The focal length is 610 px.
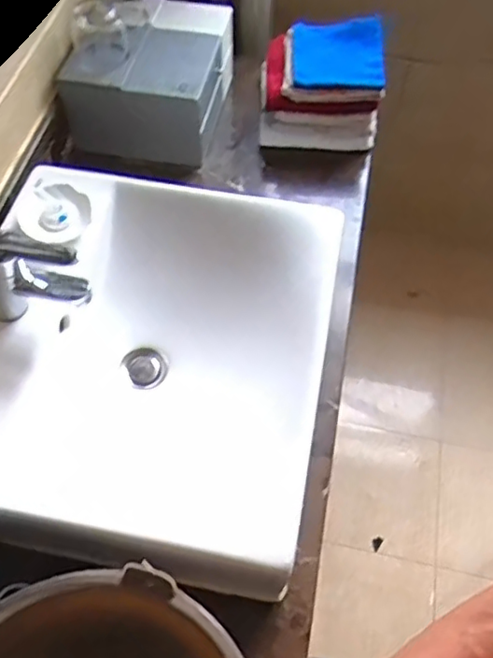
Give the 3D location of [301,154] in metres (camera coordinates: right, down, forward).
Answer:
(0.094, -0.302, 1.063)

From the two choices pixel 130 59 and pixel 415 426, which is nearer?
pixel 130 59

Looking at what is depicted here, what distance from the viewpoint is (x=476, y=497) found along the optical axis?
4.510ft

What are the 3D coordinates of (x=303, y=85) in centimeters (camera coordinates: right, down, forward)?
(9.3, -39.6, 99.7)

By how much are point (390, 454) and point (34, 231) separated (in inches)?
44.09

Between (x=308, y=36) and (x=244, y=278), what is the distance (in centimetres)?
52.2

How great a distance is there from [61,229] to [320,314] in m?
0.348

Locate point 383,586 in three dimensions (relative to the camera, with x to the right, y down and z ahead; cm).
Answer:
(29.6, 55.7, 132.5)

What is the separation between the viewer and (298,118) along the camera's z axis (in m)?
1.044

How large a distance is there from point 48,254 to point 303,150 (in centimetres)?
57.2

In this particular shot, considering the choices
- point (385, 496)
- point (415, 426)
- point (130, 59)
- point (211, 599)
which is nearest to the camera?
point (211, 599)

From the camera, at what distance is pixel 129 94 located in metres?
0.969

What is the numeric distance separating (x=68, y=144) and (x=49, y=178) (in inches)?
10.25

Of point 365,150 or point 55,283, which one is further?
point 365,150

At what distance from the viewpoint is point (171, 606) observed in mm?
504

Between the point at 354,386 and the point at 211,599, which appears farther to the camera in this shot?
the point at 354,386

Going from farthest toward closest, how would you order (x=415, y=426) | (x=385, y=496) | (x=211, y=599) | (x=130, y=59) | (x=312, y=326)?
1. (x=415, y=426)
2. (x=385, y=496)
3. (x=130, y=59)
4. (x=312, y=326)
5. (x=211, y=599)

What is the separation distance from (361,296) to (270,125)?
87.1 centimetres

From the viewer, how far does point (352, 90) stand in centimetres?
100.9

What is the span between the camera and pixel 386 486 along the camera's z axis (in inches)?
55.16

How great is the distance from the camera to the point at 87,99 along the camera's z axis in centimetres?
99.9

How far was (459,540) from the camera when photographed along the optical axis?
1.356 metres

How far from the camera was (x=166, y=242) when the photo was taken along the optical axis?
32.08 inches
